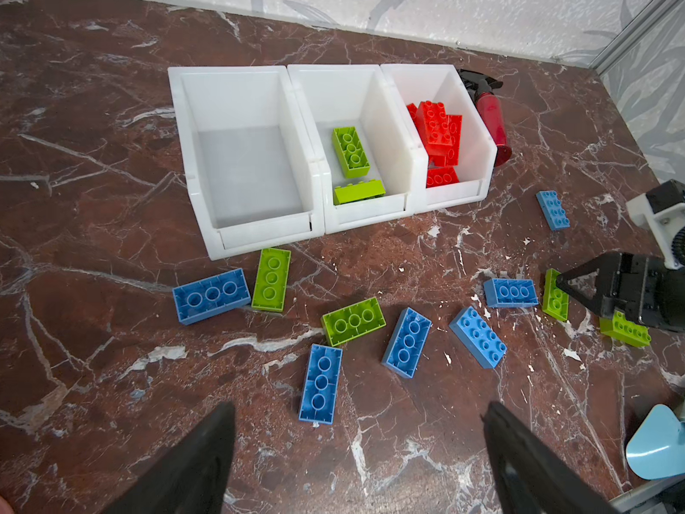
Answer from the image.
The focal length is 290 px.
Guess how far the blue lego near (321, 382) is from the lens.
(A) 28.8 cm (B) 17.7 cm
A
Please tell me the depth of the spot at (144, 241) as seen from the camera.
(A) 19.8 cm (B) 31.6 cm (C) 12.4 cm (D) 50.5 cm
B
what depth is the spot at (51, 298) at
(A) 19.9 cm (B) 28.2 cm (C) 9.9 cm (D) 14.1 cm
B
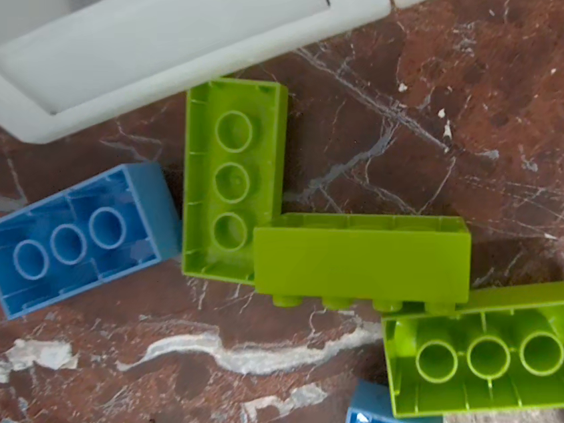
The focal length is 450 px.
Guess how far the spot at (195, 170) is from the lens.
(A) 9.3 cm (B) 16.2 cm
B
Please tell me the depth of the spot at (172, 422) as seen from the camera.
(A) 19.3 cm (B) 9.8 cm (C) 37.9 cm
A
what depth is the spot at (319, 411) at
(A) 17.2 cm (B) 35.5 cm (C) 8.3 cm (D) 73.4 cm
A
